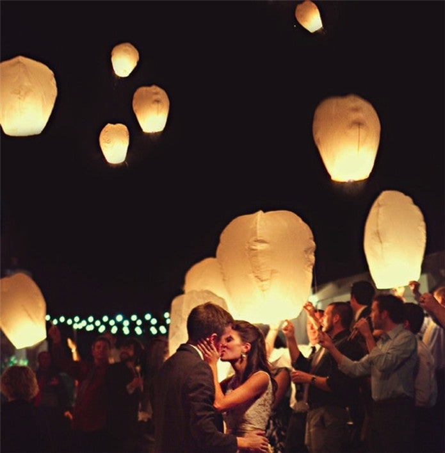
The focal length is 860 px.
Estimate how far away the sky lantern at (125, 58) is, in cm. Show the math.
Edges: (125, 42), (125, 77)
Real span ≈ 33.2 cm
Span in the image = 77 − 42 = 35 px
Distance from the camera = focal length × real span / span in the image = 860 × 33.2 / 35 = 815.8 cm
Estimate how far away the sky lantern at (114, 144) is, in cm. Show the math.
Edges: (114, 123), (114, 165)
Real span ≈ 37.4 cm
Span in the image = 165 − 123 = 42 px
Distance from the camera = focal length × real span / span in the image = 860 × 37.4 / 42 = 765.8 cm
